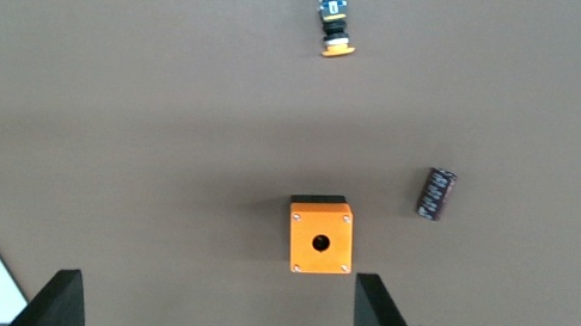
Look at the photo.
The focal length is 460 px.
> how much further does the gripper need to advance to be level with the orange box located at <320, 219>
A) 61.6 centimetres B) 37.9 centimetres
B
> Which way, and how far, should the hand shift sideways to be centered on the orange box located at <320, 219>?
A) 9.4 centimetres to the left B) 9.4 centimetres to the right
B
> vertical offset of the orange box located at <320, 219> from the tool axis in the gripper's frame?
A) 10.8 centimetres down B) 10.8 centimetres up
A
